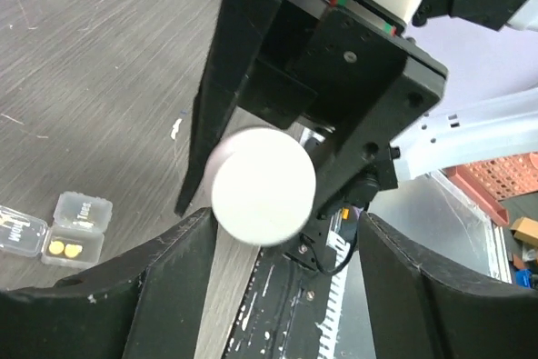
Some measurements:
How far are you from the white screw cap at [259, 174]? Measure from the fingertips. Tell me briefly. From the end effector fingertips to the white screw cap at [259, 174] it is 0.9 inches.
